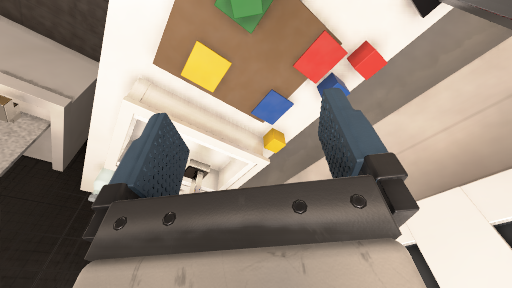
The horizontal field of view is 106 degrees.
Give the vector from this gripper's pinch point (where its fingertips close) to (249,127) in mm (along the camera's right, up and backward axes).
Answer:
(-17, 43, -542)

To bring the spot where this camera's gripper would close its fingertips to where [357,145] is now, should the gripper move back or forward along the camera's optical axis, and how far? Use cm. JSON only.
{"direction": "back", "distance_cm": 4.8}

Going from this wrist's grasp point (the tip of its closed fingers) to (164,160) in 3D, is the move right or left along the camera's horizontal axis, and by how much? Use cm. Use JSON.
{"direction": "left", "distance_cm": 4.6}

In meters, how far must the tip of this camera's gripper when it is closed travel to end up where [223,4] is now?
0.365

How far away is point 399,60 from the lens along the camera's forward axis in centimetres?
74.4

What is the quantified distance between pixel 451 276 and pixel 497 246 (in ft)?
0.239

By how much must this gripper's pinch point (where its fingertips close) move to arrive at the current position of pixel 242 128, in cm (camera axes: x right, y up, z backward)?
(-4.0, 3.9, -53.4)

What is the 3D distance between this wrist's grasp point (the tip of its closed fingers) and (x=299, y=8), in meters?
0.385

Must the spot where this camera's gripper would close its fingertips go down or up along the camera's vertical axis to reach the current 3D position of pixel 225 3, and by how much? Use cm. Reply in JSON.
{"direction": "up", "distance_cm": 26.0}

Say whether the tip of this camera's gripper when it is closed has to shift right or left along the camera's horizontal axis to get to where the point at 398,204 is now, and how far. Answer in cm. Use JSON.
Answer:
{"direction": "right", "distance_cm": 5.3}

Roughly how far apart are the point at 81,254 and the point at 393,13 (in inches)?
82.12

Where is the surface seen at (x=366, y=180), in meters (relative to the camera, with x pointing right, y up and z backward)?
(0.036, -0.012, -0.064)

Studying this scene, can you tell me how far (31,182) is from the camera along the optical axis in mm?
1423

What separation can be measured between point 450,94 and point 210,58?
1.857 feet

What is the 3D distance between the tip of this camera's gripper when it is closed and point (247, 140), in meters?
0.514

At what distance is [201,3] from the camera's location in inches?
15.15

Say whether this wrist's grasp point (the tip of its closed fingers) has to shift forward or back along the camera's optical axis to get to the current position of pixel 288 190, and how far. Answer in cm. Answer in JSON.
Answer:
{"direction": "back", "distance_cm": 6.5}

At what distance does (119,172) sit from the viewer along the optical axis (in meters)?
0.092

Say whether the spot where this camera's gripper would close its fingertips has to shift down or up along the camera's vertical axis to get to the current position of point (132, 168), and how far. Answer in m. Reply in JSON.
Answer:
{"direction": "down", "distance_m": 0.025}

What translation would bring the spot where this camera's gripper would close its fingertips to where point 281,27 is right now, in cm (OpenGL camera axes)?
(6.1, 23.8, -29.1)
